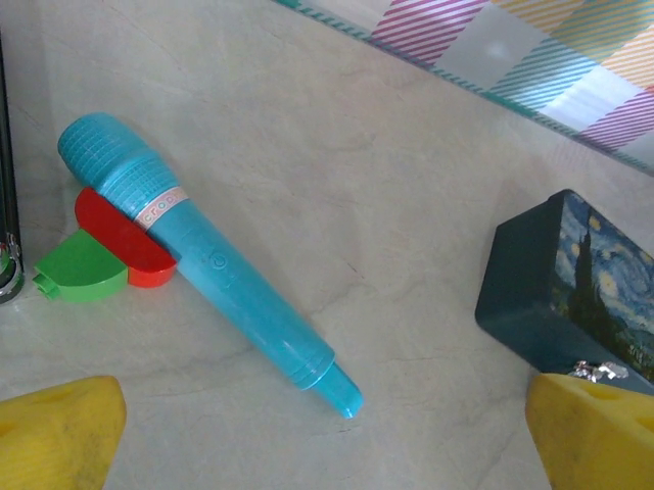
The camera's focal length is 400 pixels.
camera depth of the long cyan pen-like stick at column 205, row 256 - 228 mm
camera depth of the red half-disc at column 124, row 240 - 215 mm
camera depth of the green half-disc at column 83, row 270 - 201 mm
camera depth of the spot at pixel column 651, row 141 - 587 mm
camera depth of the spot at pixel column 506, row 403 - 327 mm
camera depth of the spot at pixel column 572, row 262 - 308 mm
lens-to-spot at pixel column 200, row 410 distance - 229 mm
